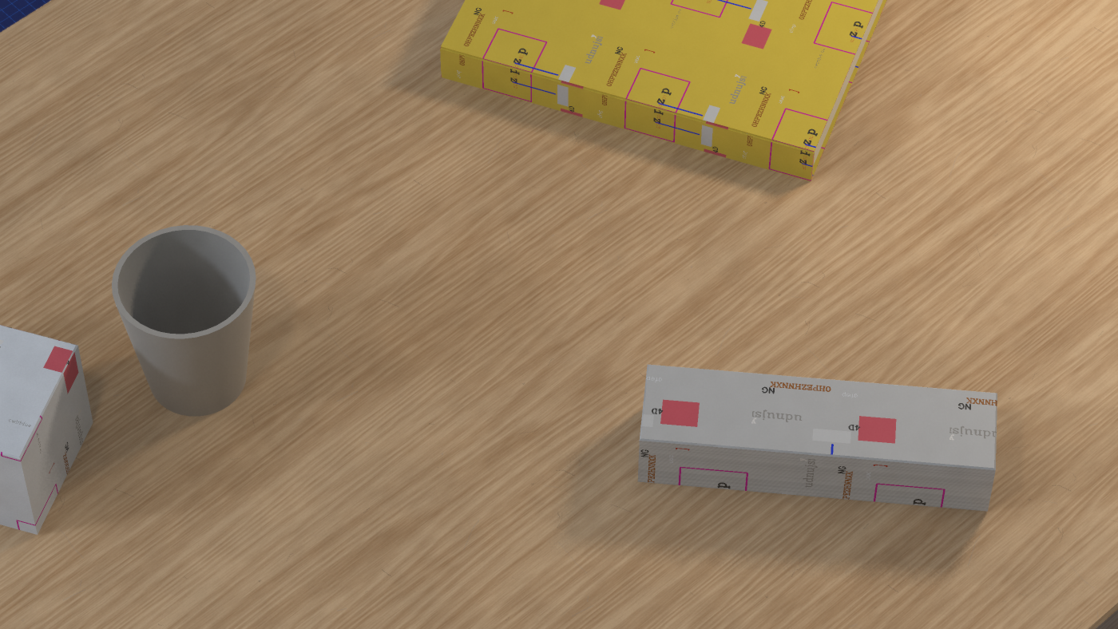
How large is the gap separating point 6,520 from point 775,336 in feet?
1.35

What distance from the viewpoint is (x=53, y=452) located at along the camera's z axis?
1.64m

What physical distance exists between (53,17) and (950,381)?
557 mm

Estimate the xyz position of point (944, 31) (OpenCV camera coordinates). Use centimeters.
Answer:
(22.0, -16.1, 185.9)

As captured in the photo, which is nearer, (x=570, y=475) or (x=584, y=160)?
(x=570, y=475)

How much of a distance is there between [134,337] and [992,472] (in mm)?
436

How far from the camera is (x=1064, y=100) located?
182.8 cm

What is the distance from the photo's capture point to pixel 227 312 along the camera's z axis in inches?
66.90

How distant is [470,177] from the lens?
5.882ft

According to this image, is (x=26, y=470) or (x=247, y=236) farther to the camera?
(x=247, y=236)

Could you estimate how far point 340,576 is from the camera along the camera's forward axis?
1.64 meters

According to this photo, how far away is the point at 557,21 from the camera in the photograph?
6.002 feet

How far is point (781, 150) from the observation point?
1.78 m

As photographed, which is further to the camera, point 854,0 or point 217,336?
point 854,0

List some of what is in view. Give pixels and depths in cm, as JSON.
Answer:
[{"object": "cup", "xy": [188, 300], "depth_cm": 170.1}]

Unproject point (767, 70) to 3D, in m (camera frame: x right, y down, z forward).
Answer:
(0.116, -0.135, 1.807)

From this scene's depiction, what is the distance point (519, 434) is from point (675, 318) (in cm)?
11.2

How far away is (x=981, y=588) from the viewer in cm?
163.2
